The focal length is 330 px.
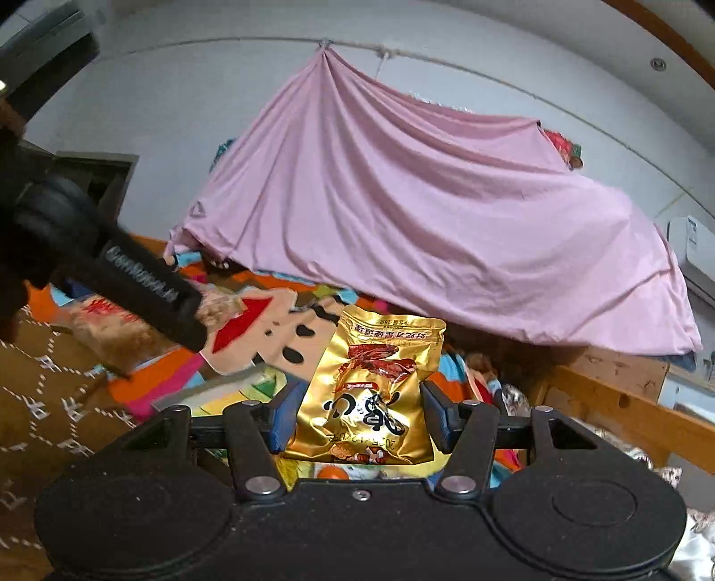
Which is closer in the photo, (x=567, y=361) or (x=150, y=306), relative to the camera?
(x=150, y=306)

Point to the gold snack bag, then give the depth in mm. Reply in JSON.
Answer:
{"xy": [373, 393], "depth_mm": 134}

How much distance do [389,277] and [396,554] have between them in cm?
78.9

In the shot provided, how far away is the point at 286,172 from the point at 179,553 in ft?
3.625

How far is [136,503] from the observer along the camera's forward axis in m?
0.042

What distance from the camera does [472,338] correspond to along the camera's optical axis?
0.805 metres

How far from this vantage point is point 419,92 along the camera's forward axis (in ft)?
3.662

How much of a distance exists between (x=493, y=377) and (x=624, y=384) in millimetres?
309

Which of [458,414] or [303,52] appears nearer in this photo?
[458,414]

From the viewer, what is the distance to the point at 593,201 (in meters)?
0.678

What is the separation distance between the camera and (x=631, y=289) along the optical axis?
60.8 centimetres

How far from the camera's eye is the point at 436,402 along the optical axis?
11.1 centimetres

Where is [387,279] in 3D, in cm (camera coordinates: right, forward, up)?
(6.3, 81.8, 7.0)

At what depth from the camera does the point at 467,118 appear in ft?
3.491

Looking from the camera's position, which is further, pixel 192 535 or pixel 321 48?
pixel 321 48

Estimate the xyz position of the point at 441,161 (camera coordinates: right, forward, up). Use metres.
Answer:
(0.219, 0.839, 0.402)

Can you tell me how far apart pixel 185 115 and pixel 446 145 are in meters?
1.171

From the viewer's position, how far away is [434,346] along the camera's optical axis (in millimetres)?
153
